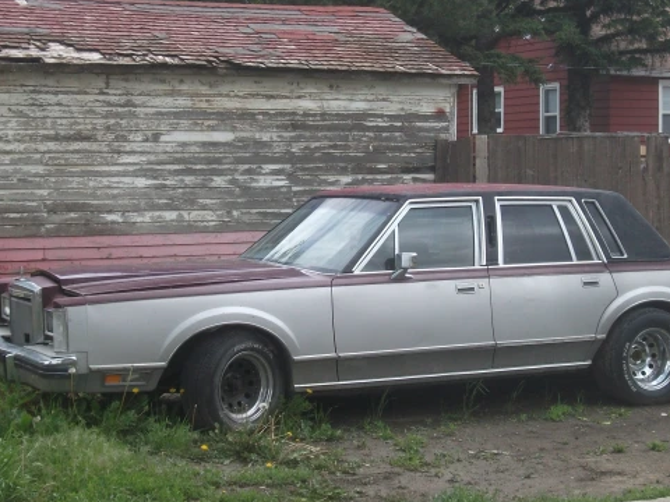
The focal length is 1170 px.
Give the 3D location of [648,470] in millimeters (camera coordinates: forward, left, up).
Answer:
(7044, -1892, -1327)

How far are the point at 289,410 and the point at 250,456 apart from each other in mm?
798

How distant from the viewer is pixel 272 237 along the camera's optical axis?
8958 millimetres

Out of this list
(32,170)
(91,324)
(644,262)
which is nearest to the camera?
(91,324)

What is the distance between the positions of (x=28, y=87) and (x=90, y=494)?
7.57 meters

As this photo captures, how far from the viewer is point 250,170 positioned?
13585 millimetres

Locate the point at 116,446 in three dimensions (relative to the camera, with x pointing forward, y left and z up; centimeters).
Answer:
(683, 127, -114)

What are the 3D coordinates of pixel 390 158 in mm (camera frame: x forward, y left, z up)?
(14289, -678, 1142)

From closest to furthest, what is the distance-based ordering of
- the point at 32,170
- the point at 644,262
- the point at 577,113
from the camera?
1. the point at 644,262
2. the point at 32,170
3. the point at 577,113

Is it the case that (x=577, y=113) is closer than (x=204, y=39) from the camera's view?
No

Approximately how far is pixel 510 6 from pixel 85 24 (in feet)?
45.2

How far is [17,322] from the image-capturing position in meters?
7.75

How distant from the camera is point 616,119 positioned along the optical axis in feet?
90.8

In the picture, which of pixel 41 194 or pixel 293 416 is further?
pixel 41 194

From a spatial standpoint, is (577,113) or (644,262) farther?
(577,113)

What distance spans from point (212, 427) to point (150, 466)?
920 mm

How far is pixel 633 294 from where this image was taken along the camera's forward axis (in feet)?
28.6

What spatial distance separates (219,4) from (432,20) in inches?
298

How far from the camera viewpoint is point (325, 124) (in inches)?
549

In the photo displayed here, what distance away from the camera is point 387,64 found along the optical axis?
1414 centimetres

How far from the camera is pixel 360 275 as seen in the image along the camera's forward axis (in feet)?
25.9

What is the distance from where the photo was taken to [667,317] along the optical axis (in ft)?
29.0

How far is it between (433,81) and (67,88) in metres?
4.48
